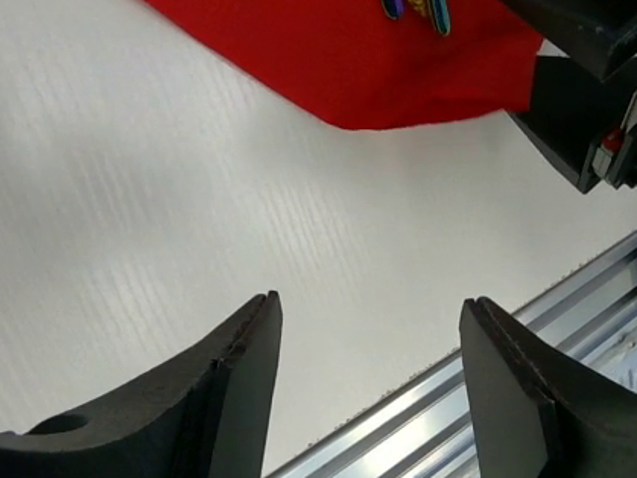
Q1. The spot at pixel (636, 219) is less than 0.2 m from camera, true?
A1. no

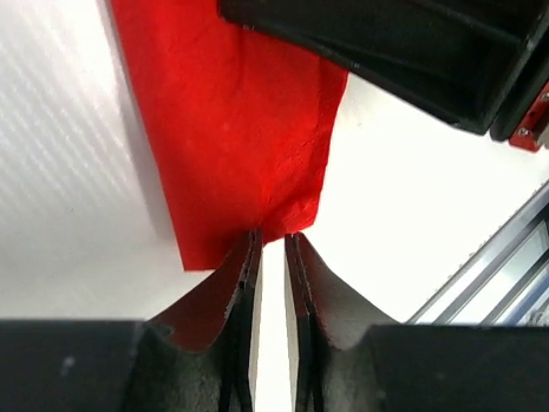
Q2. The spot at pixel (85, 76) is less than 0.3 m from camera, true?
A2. yes

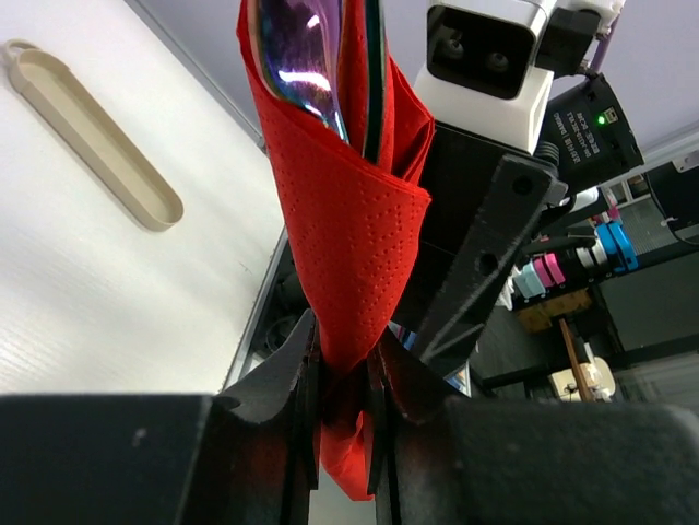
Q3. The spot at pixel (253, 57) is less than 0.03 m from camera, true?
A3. no

